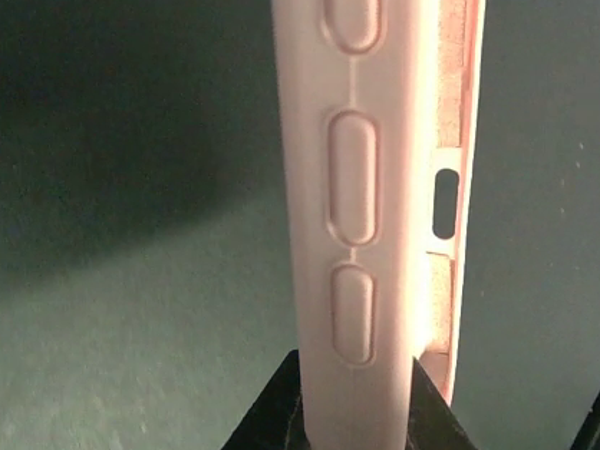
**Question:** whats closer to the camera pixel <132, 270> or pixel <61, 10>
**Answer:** pixel <61, 10>

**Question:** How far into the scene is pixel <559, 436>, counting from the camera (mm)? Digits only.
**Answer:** 456

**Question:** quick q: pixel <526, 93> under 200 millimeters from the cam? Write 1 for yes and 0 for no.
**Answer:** 0

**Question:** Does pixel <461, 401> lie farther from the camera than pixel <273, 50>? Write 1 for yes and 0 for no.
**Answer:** 1

